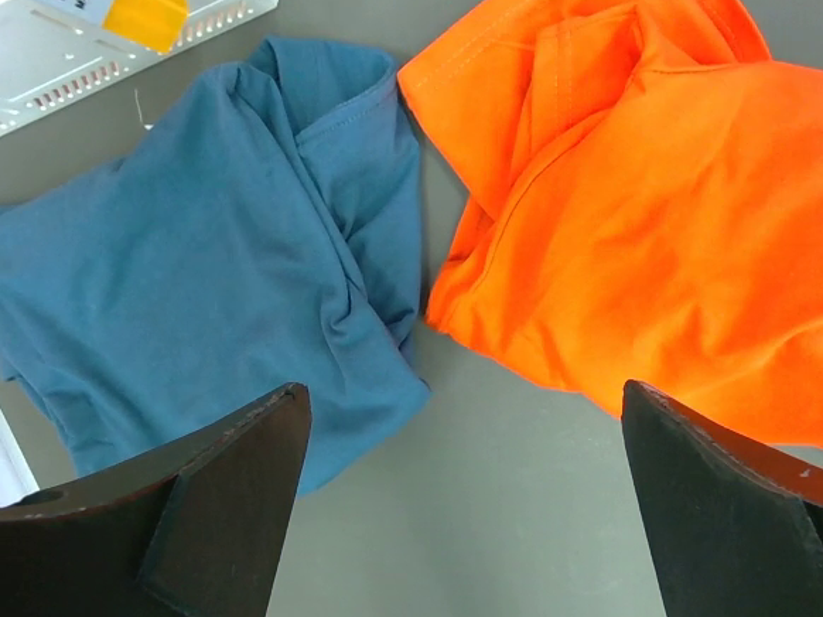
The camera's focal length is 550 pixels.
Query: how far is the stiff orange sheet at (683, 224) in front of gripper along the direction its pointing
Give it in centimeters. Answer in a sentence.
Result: The forward distance from the fingertips along the gripper's pointing direction to the stiff orange sheet at (683, 224) is 10.9 cm.
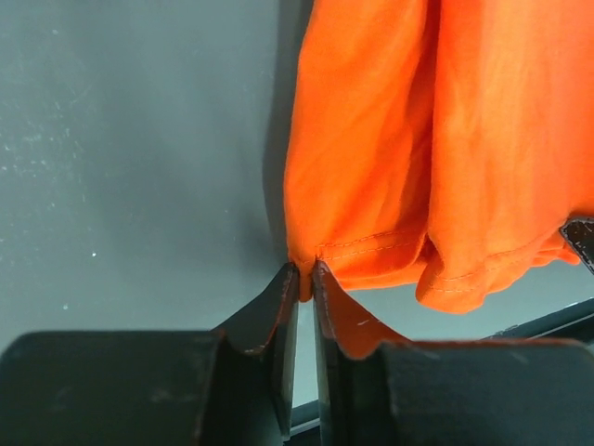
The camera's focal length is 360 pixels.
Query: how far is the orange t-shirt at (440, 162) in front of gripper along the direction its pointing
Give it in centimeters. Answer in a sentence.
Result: The forward distance from the fingertips along the gripper's pointing direction to the orange t-shirt at (440, 162) is 1.2 cm.
